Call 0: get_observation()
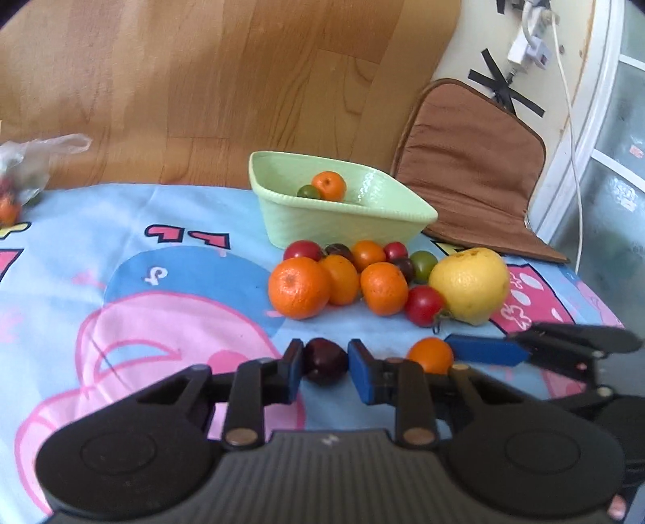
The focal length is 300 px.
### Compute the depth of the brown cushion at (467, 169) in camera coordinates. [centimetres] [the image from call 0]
I'd say 45.2 centimetres.

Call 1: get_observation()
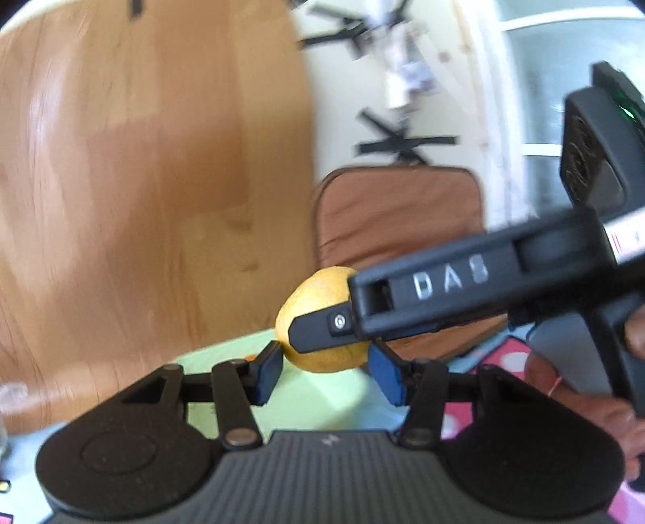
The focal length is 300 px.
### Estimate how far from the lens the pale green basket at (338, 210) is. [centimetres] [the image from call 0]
21.7 centimetres or so.

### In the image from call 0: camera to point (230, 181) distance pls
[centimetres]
37.3 centimetres, roughly.

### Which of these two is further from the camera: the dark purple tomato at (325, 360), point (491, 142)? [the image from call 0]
The farther one is point (491, 142).

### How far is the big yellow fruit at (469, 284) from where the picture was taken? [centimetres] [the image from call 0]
Its depth is about 19.3 centimetres.

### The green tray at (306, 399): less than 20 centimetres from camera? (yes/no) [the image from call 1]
No.

